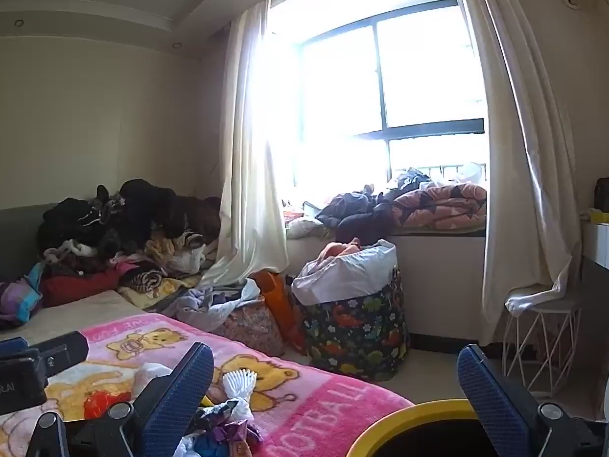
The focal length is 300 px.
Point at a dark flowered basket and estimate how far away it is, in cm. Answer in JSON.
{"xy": [358, 336], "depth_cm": 129.1}
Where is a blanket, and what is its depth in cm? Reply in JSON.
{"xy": [456, 206], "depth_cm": 142.2}
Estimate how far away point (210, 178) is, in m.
2.39
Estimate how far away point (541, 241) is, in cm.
103.7
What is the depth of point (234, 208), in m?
1.85
